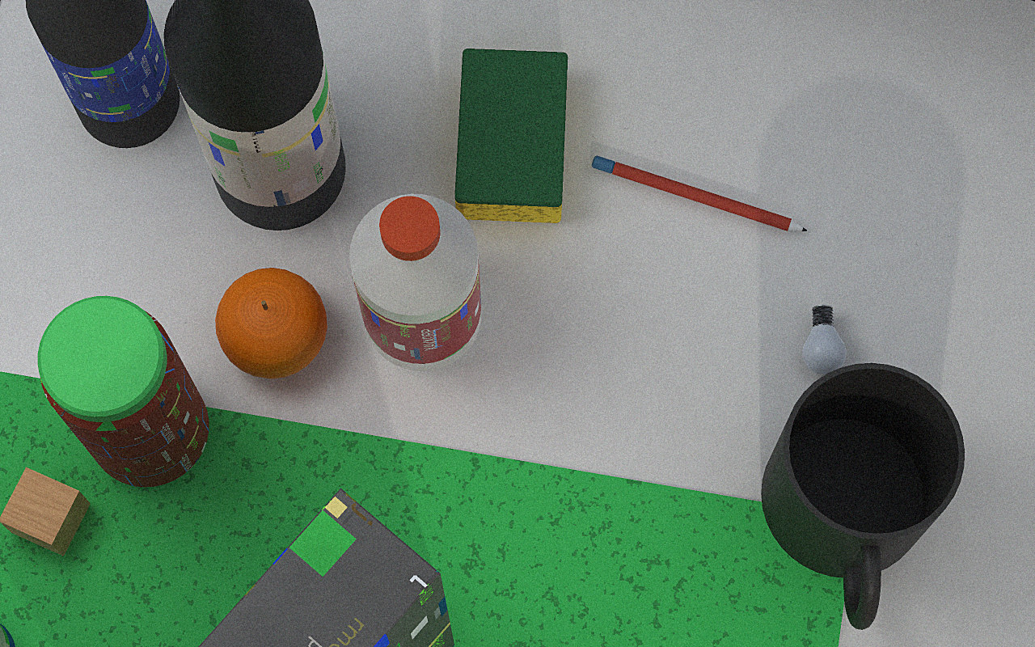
Give me the range from the camera to pixel (483, 182). In cm, please.
Answer: Looks like 123 centimeters.
In the actual world, pixel (314, 102) is how far from the jar at (123, 391) in cm?
Answer: The distance is about 18 centimeters.
Give me the range from the camera to the sponge at (511, 135). In cm, please.
Answer: Around 123 centimeters.
Distance between the sponge at (511, 135) and the bottle at (417, 281) please
In cm, please.
Answer: ~15 centimeters
